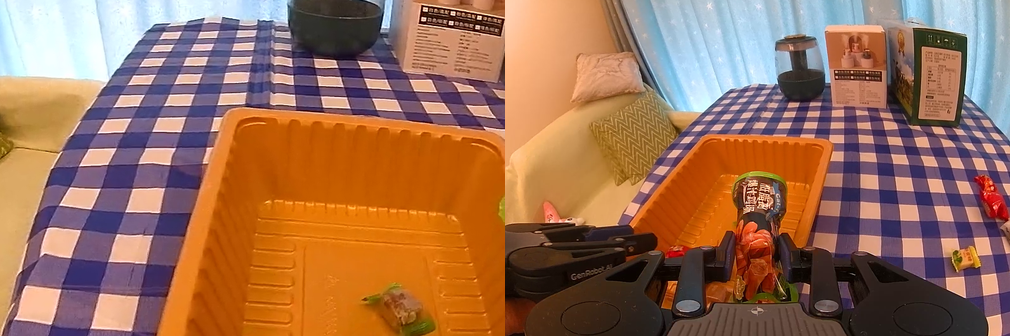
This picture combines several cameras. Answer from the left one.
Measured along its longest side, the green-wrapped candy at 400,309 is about 3.8 cm.
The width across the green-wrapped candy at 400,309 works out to 2.4 cm.
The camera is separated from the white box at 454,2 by 50.0 cm.
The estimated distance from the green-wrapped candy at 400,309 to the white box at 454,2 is 41.5 cm.
